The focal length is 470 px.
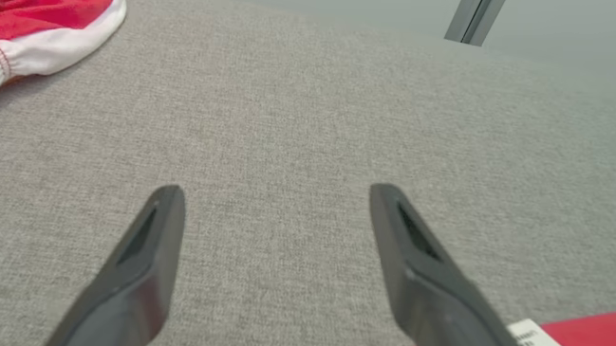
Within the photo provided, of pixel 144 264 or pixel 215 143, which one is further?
pixel 215 143

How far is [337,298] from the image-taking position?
0.177m

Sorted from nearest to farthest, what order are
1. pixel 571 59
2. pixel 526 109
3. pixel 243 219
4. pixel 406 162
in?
pixel 243 219 < pixel 406 162 < pixel 526 109 < pixel 571 59

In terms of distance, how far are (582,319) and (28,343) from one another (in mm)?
197

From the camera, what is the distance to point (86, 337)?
0.068 meters

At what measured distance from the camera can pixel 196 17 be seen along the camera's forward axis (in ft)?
1.080

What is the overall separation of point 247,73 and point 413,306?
0.730ft

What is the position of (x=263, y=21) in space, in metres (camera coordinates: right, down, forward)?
(-0.034, -0.116, 0.351)

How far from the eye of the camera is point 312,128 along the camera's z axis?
24.9 centimetres

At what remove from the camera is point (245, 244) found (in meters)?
0.185

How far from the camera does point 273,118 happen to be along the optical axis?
249mm

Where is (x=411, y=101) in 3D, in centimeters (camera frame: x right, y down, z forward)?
(6.5, -4.5, 29.7)

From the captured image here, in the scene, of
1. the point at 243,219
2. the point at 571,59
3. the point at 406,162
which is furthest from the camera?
the point at 571,59

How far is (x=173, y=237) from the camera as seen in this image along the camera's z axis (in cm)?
9.4

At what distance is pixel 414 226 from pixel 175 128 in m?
0.162

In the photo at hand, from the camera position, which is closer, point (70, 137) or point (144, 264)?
point (144, 264)

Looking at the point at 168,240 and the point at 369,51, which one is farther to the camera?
the point at 369,51

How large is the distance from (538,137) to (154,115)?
9.34 inches

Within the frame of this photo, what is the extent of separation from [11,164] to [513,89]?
1.069 feet

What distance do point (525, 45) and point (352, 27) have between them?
477mm

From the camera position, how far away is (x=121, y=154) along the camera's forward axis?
0.205 meters

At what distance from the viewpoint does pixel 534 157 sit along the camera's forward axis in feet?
0.923

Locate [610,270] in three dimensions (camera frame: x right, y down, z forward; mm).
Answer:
(145, 47, 226)
